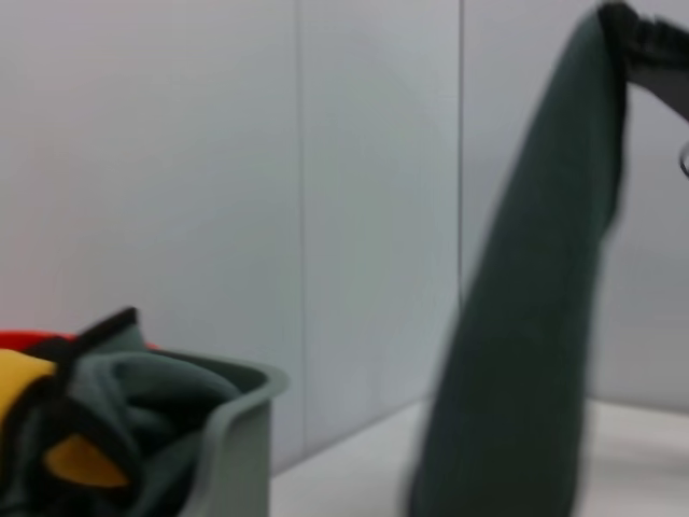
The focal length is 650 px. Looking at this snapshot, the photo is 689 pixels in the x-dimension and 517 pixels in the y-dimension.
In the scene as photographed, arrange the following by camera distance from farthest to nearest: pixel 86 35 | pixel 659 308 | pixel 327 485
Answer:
pixel 659 308 > pixel 327 485 > pixel 86 35

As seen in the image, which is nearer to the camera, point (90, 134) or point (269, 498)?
point (269, 498)

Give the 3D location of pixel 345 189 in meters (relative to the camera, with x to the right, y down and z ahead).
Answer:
(0.009, -0.080, 0.727)

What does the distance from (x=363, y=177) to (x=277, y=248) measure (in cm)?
17.1

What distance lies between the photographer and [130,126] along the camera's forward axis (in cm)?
49.5

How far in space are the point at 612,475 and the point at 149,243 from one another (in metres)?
0.495

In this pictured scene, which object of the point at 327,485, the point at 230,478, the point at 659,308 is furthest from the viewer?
the point at 659,308

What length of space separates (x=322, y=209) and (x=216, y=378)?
0.404m

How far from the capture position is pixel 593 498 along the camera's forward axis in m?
0.607

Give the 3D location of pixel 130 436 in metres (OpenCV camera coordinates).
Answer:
(-0.082, 0.070, 0.264)

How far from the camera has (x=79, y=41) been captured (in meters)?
0.459

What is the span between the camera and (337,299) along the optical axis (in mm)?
724

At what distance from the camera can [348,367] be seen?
2.445 feet

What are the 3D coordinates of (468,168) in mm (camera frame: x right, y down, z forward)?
(193, -136, 965)

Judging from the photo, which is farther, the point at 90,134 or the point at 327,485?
the point at 327,485

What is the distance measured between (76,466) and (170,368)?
53mm

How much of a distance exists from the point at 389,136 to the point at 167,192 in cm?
35.0

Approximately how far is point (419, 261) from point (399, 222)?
0.243 ft

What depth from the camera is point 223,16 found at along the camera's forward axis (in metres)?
0.570

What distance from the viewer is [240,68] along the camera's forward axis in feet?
1.929

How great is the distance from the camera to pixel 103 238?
1.575 feet

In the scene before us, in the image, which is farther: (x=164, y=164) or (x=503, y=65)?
(x=503, y=65)

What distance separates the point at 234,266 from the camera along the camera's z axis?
0.589 meters
